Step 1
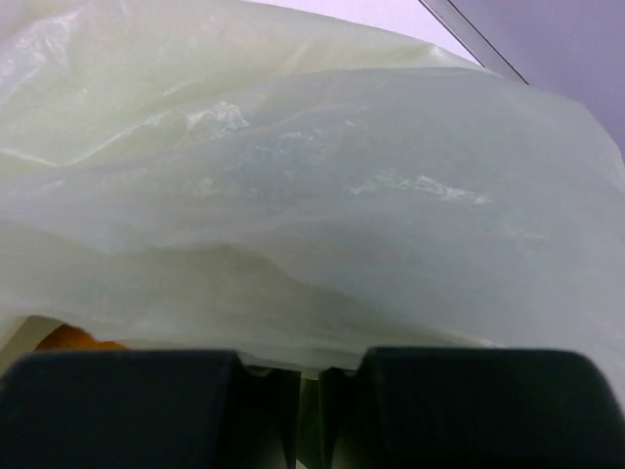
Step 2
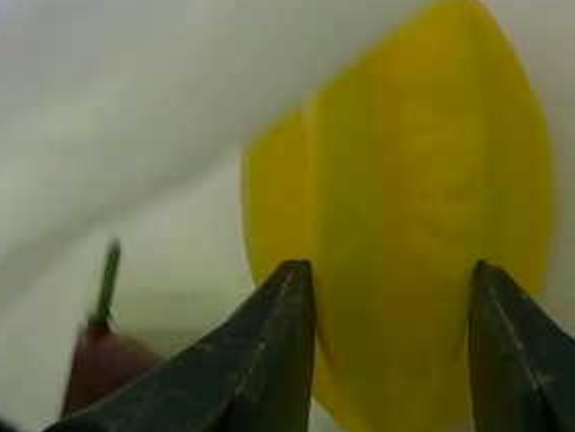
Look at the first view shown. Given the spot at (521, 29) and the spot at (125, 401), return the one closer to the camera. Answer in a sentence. That's the spot at (125, 401).
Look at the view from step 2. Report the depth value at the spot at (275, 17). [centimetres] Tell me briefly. 23.5 cm from the camera.
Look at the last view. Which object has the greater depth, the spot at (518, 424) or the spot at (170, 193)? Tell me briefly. The spot at (170, 193).
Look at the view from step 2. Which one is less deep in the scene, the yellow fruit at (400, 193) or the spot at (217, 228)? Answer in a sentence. The yellow fruit at (400, 193) is in front.
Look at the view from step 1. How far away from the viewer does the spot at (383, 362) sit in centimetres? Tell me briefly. 3.8 cm.
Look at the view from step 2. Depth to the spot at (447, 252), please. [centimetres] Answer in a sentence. That's 13.6 cm.
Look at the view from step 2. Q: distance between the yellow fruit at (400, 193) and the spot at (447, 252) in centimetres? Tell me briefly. About 1.3 cm apart.
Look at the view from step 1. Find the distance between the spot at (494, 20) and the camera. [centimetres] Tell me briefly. Depth: 29.8 cm.
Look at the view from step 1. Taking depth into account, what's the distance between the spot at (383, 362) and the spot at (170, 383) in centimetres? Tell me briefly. Roughly 2.0 cm.
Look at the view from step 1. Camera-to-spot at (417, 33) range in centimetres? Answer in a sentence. The spot at (417, 33) sits about 27.0 cm away.
